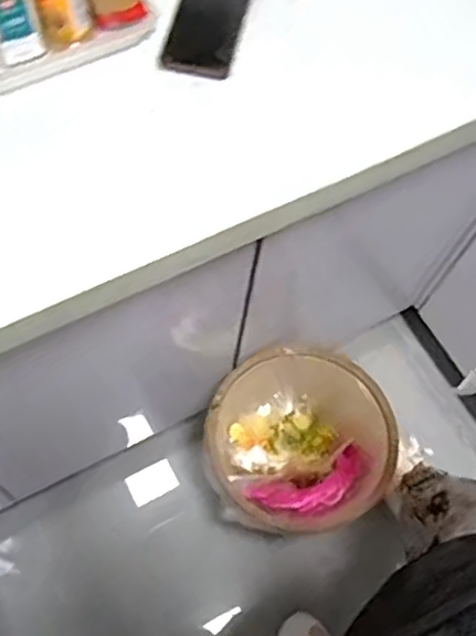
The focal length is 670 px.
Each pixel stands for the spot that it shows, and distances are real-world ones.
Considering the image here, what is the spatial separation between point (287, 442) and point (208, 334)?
0.775ft

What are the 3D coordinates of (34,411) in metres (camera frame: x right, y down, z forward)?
(-0.655, 0.302, 2.109)

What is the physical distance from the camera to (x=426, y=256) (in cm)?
139.5

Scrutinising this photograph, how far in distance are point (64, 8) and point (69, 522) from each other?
149.4cm

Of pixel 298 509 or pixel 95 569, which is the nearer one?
pixel 298 509

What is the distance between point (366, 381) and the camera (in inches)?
43.77

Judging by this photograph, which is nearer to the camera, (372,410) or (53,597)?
(372,410)

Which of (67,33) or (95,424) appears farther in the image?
(95,424)

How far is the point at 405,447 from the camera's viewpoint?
1.188m

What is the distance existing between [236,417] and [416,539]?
372mm

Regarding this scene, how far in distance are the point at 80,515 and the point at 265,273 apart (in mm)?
955

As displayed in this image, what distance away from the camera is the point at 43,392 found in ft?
7.073

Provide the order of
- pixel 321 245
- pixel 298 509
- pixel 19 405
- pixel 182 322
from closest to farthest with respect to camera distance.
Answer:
1. pixel 298 509
2. pixel 182 322
3. pixel 321 245
4. pixel 19 405

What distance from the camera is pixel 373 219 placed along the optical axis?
1.389m

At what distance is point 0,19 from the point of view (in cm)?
62.7

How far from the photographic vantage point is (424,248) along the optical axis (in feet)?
4.564

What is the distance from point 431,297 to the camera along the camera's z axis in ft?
4.298

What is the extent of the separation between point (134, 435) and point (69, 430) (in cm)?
51.4

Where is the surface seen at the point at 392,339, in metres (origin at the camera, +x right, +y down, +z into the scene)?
(0.332, 0.047, 1.459)

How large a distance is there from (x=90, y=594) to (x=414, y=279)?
3.943 ft

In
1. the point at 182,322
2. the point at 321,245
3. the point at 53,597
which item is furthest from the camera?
the point at 53,597

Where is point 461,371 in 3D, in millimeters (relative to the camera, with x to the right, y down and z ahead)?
(436, 106, 1337)

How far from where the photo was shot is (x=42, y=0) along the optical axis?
0.641 metres
